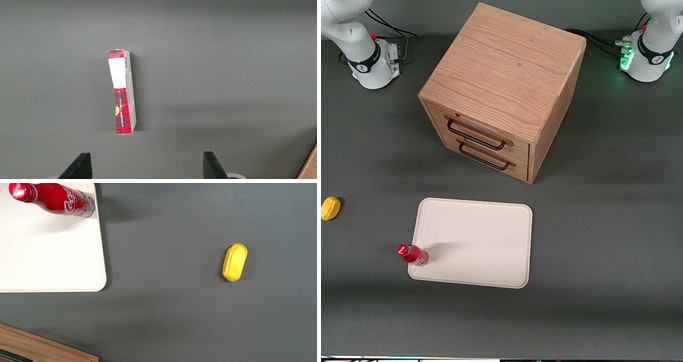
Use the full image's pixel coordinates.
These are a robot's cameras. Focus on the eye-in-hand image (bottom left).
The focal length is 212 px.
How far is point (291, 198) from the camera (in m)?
0.445
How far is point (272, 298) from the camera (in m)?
0.510
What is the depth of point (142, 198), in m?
0.460
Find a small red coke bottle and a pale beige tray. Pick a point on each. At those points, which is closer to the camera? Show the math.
Small red coke bottle: pixel (53, 198), depth ≈ 34.9 cm
Pale beige tray: pixel (50, 256), depth ≈ 51.0 cm
Compare the depths: 34.9 < 51.0
Closer to the camera: small red coke bottle
